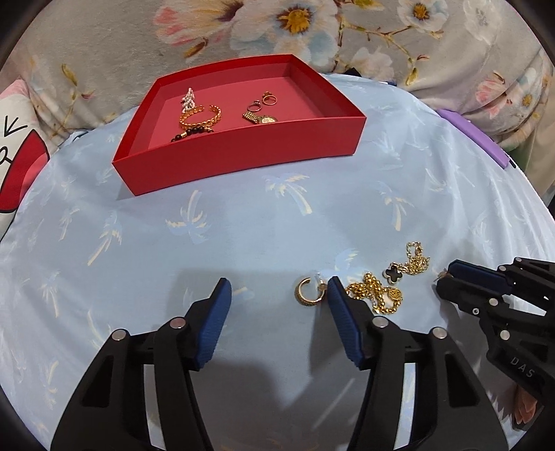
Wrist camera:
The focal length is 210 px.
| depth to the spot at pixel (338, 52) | 343 millimeters. |
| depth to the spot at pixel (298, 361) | 98 millimeters. |
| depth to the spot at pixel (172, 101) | 289 millimeters. |
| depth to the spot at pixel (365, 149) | 226 millimeters. |
